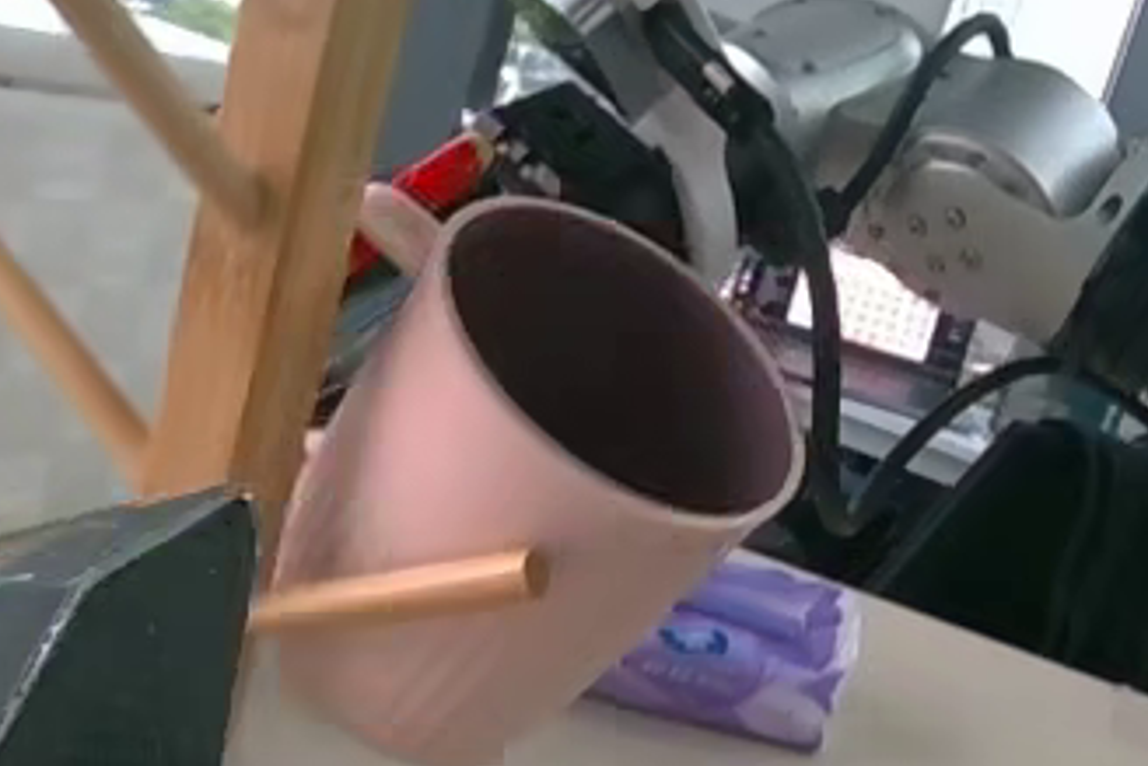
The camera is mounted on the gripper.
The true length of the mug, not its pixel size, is 11 cm.
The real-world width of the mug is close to 7 cm.
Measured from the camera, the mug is 23 cm away.
